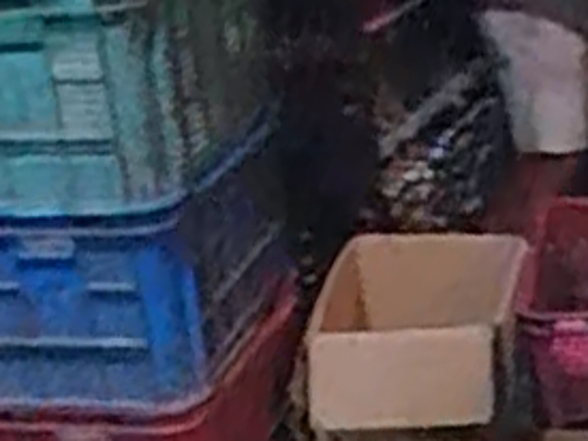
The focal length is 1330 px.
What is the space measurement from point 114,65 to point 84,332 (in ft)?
1.12

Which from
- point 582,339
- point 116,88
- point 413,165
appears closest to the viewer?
point 116,88

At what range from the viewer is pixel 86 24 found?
1579 millimetres

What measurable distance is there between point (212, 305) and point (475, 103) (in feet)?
3.71

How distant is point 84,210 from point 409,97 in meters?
1.36

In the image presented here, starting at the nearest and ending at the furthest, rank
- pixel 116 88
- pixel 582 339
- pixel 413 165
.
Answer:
pixel 116 88 < pixel 582 339 < pixel 413 165

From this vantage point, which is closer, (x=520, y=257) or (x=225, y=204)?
(x=225, y=204)

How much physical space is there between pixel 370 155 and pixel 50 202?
104.3 centimetres

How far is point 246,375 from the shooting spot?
80.32 inches

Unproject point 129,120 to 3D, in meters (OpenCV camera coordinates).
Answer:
(-0.196, -0.119, 1.613)

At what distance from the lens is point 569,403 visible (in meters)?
1.94

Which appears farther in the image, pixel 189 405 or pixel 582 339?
pixel 582 339

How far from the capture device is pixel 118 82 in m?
1.59

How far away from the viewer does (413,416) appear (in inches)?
73.22

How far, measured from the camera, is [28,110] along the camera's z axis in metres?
1.62

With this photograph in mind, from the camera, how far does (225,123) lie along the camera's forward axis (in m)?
1.68

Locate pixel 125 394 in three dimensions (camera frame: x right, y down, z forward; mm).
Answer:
(-212, 220, 1707)

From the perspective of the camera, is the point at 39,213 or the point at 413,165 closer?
the point at 39,213

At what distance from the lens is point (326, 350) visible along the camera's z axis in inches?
74.53

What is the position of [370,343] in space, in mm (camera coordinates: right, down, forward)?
(108, 173, 1868)

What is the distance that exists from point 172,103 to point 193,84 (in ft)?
0.13

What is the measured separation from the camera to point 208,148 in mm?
1678

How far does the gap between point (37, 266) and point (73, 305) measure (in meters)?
0.07
